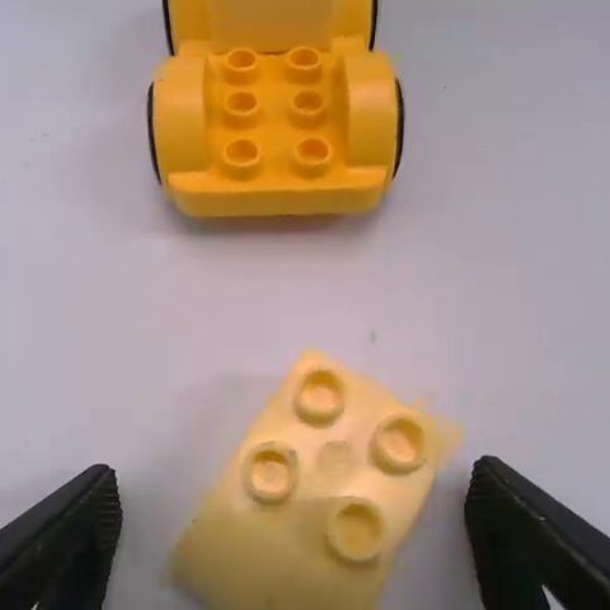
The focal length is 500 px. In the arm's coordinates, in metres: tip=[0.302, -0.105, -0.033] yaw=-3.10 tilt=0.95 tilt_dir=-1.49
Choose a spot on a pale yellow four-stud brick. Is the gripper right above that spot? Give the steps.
Pale yellow four-stud brick: at (331, 464)
Going straight down, the gripper lands at: (286, 489)
Offset right in the image: about 0.008 m
Offset up in the image: about 0.003 m
Image right, in the arm's axes = (cos(yaw), sin(yaw)) = (cos(-3.10), sin(-3.10)) = (-0.999, -0.042)
Image up, in the arm's axes = (-sin(yaw), cos(yaw)) = (0.042, -0.999)
Move = offset right * image right + offset up * image up = 0.008 * (-0.999, -0.042) + 0.003 * (0.042, -0.999) = (-0.008, -0.003) m
Target = tip + move = (0.302, -0.105) + (-0.008, -0.003) = (0.294, -0.108) m
Length of the move = sqrt((-0.008)^2 + (-0.003)^2) = 0.009 m
Lined up (within 0.02 m)? 0.009 < 0.02, so yes
